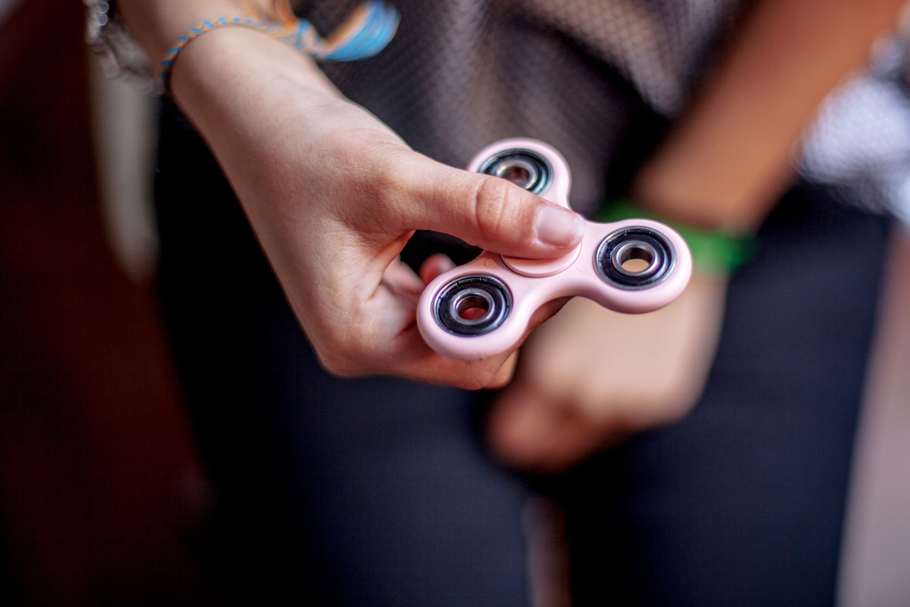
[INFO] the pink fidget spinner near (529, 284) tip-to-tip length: 6.8 centimetres
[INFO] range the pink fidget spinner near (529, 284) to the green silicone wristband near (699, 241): 14.2 centimetres
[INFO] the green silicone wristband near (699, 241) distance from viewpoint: 33.9 centimetres
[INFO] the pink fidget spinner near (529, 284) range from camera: 22.1 centimetres
